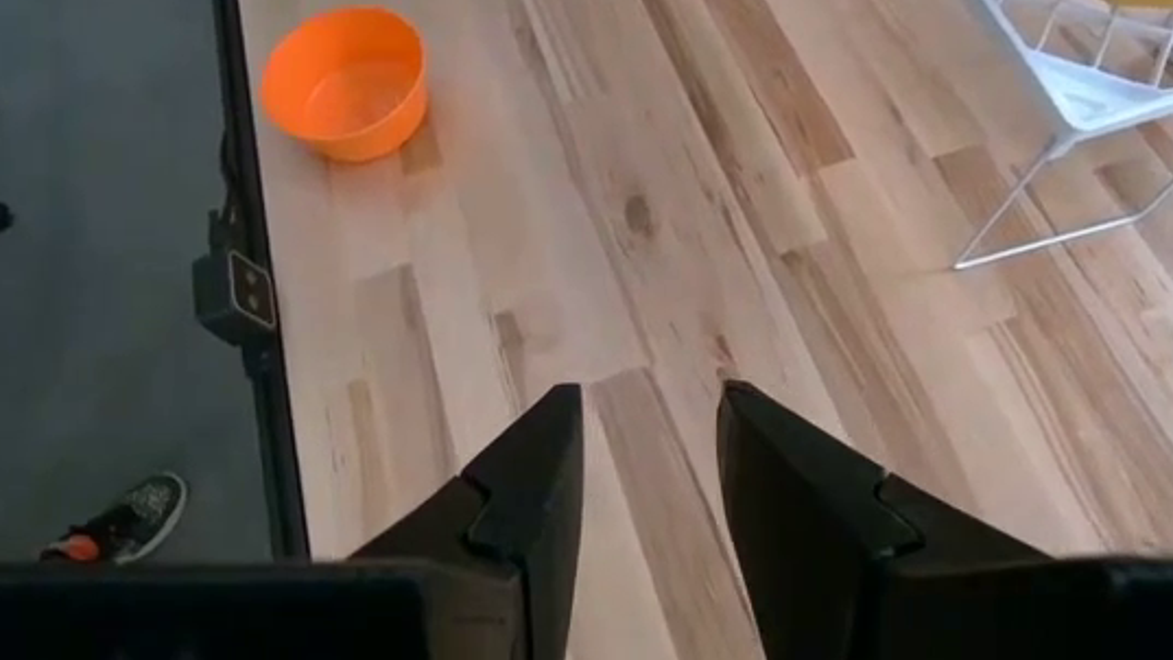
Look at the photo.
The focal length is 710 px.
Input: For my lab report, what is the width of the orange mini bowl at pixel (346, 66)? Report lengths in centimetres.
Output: Probably around 11.1 centimetres.
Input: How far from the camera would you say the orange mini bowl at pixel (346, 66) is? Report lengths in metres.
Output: It's about 0.544 metres away.
